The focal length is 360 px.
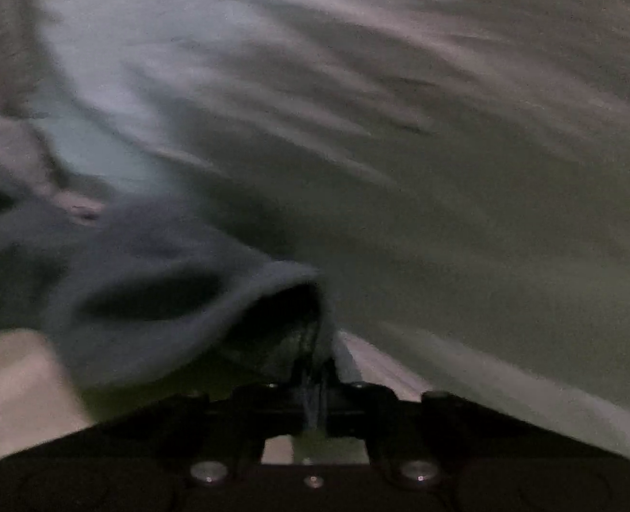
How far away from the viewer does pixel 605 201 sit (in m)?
0.10

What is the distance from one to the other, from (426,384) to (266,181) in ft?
0.47

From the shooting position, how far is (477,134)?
0.416ft

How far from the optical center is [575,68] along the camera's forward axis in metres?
0.09

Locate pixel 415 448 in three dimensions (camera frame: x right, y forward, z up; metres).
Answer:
(0.019, 0.059, -0.037)

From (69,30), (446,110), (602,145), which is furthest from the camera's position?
(69,30)

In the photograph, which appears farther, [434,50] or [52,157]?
[52,157]

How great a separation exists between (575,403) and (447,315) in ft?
0.27

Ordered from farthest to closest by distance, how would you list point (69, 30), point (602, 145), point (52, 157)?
1. point (52, 157)
2. point (69, 30)
3. point (602, 145)

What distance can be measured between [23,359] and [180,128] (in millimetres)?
177

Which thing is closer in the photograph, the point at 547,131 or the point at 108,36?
the point at 547,131

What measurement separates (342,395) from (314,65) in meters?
0.14

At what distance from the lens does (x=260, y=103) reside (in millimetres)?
168

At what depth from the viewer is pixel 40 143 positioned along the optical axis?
22.2cm

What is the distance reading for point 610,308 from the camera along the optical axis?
0.369 ft

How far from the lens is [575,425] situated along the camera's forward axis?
0.420 feet

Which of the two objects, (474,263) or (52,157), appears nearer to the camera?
(474,263)

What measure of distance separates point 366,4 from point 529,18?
2.66 inches

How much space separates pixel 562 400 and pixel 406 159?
0.452ft

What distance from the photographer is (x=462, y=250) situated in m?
0.15

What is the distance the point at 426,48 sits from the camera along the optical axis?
0.12 metres

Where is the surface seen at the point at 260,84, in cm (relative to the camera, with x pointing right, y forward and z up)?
(-2.7, 16.2, 8.6)

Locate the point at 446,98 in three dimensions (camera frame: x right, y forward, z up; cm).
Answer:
(5.2, 12.7, 6.4)
